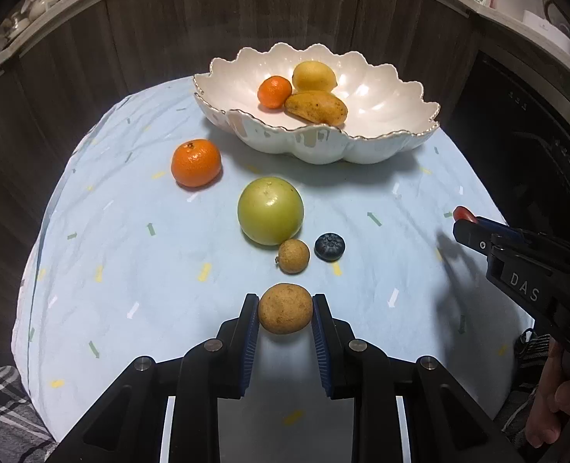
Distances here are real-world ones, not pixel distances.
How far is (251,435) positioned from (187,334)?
0.079m

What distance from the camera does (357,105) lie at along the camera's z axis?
0.995ft

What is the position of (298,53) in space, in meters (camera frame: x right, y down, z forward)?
(0.022, -0.291, 0.309)

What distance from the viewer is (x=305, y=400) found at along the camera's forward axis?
0.389 feet

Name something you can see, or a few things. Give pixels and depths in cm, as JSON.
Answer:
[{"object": "green apple", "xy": [271, 211], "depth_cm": 15.4}, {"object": "blueberry", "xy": [328, 247], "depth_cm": 16.8}, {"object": "spotted yellow fruit", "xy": [317, 107], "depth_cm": 23.6}, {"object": "lemon", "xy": [314, 77], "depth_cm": 26.5}, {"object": "smaller longan", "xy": [294, 255], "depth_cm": 15.7}, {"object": "tan round longan", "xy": [284, 313], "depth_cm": 10.2}]

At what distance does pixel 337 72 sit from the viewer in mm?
314

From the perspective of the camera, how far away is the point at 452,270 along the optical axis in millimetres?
168

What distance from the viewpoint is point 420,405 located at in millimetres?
46

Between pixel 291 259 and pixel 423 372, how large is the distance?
0.368ft

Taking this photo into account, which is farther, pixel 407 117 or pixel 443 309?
pixel 407 117

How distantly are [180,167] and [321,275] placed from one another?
149 mm

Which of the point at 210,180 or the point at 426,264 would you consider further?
the point at 210,180

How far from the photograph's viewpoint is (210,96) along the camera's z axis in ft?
0.739

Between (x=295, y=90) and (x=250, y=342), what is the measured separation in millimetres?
330

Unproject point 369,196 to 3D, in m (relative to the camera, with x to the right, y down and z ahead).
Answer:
(0.079, -0.034, 0.211)

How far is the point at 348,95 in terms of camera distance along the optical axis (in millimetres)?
313

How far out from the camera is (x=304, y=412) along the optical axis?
0.114m

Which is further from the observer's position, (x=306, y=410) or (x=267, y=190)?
(x=267, y=190)
